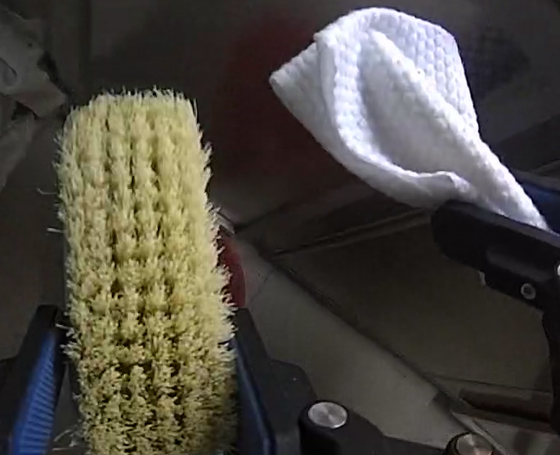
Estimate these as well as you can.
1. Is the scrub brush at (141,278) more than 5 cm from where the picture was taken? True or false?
True.
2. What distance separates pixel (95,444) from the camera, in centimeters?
8.3 cm.
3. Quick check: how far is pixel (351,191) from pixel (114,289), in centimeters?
39.7 cm.
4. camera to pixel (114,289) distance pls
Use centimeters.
9.4 cm.
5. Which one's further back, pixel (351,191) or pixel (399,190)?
Pixel (351,191).
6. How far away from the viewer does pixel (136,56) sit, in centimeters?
46.8 cm.
